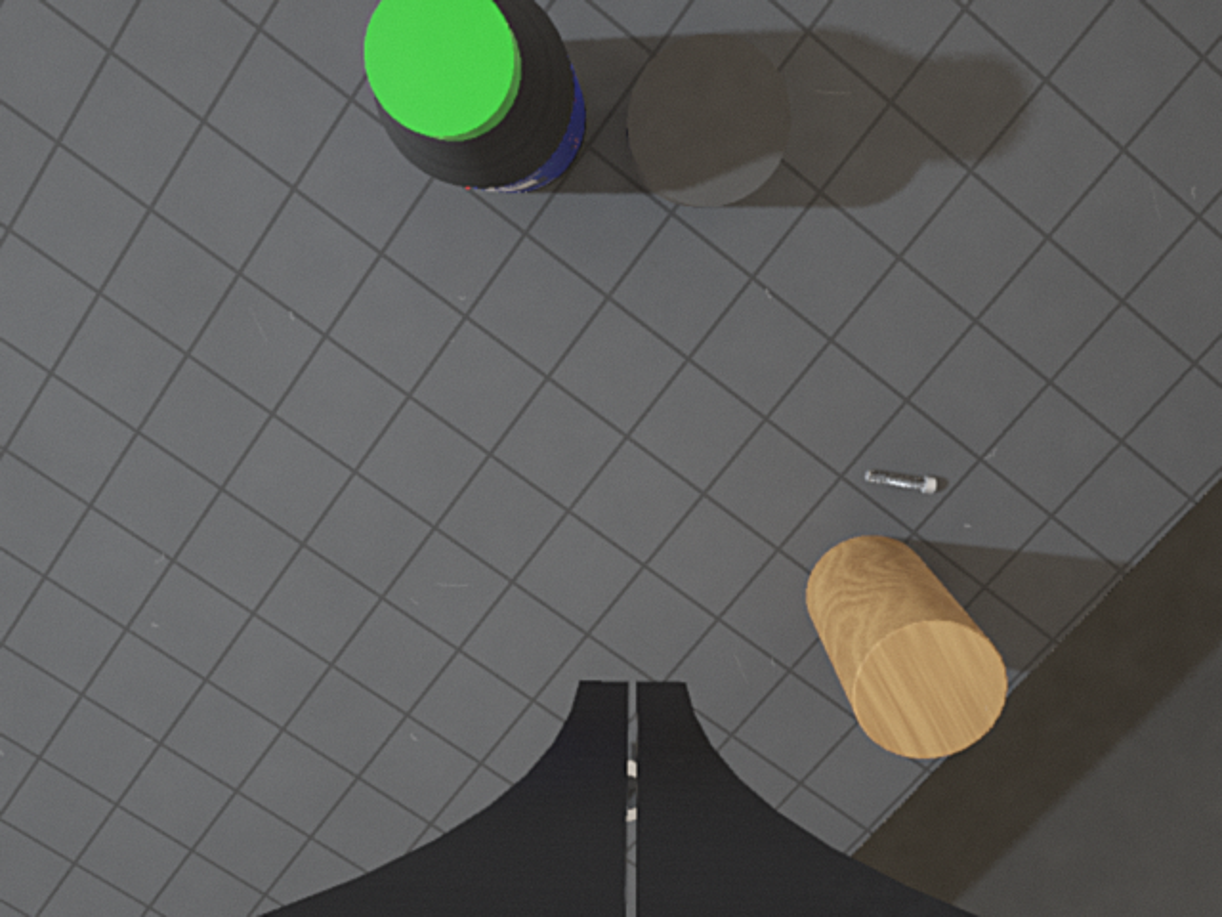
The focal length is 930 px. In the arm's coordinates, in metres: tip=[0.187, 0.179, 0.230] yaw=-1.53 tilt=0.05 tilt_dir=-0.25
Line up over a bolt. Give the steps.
Bolt: pixel (904, 480)
Where the gripper would land: (625, 355)
Error right in the picture ≈ 0.103 m
Error up in the picture ≈ -0.045 m
Picture right, in the arm's axes = (cos(yaw), sin(yaw)) = (cos(-1.53), sin(-1.53)) = (0.041, -0.999)
Picture up, in the arm's axes = (-sin(yaw), cos(yaw)) = (0.999, 0.041)
Move = error right × picture right + error up × picture up = 0.103 × (0.041, -0.999) + (-0.045) × (0.999, 0.041) = (-0.041, -0.105) m
Target = tip + move = (0.187, 0.179) + (-0.041, -0.105) = (0.146, 0.074) m
Length of the move = √((-0.041)² + (-0.105)²) = 0.113 m
Lined up before the move (within 0.02 m)? 0.113 ≥ 0.02, so no
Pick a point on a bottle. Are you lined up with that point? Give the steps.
Bottle: pixel (472, 86)
Where the gripper would land: (625, 355)
Error right in the picture ≈ -0.032 m
Error up in the picture ≈ 0.076 m
Picture right, in the arm's axes = (cos(yaw), sin(yaw)) = (cos(-1.53), sin(-1.53)) = (0.041, -0.999)
Picture up, in the arm's axes = (-sin(yaw), cos(yaw)) = (0.999, 0.041)
Move = error right × picture right + error up × picture up = -0.032 × (0.041, -0.999) + 0.076 × (0.999, 0.041) = (0.075, 0.035) m
Target = tip + move = (0.187, 0.179) + (0.075, 0.035) = (0.262, 0.214) m
Length of the move = √(0.075² + 0.035²) = 0.083 m
Lined up (within 0.02 m)? 0.083 ≥ 0.02, so no
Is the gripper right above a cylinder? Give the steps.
Cylinder: pixel (904, 648)
Where the gripper would land: (625, 355)
Error right in the picture ≈ 0.085 m
Error up in the picture ≈ -0.078 m
Picture right, in the arm's axes = (cos(yaw), sin(yaw)) = (cos(-1.53), sin(-1.53)) = (0.041, -0.999)
Picture up, in the arm's axes = (-sin(yaw), cos(yaw)) = (0.999, 0.041)
Move = error right × picture right + error up × picture up = 0.085 × (0.041, -0.999) + (-0.078) × (0.999, 0.041) = (-0.074, -0.088) m
Target = tip + move = (0.187, 0.179) + (-0.074, -0.088) = (0.113, 0.091) m
Length of the move = √((-0.074)² + (-0.088)²) = 0.115 m
Lined up (within 0.02 m)? 0.115 ≥ 0.02, so no
